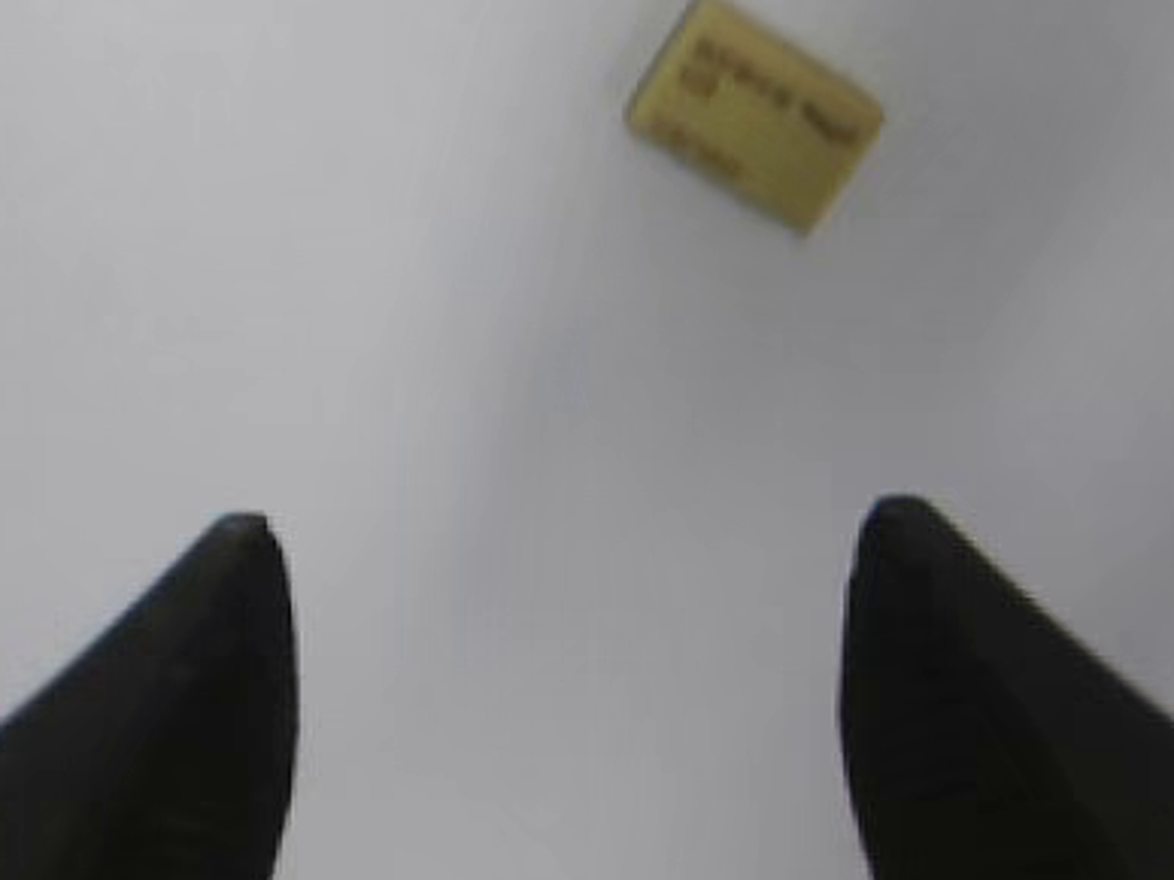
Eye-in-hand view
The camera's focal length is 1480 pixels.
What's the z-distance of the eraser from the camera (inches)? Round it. Somewhere near 8 inches.
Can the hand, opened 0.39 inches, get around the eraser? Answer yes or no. no
